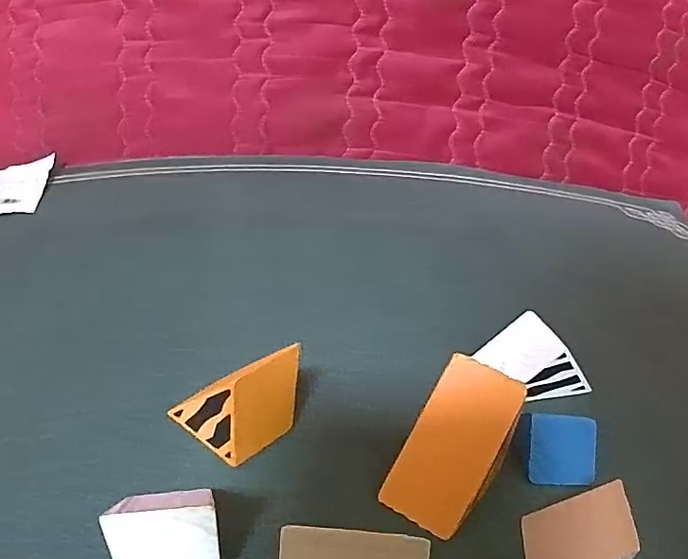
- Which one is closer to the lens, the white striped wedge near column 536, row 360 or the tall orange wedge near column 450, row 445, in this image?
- The tall orange wedge
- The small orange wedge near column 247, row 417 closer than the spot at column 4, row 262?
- Yes
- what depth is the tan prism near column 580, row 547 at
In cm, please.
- 16.1 cm
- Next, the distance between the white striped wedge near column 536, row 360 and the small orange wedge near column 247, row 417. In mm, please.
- 127 mm
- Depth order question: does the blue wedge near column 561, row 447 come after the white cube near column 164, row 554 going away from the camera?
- Yes
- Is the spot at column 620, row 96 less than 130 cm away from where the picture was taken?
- Yes
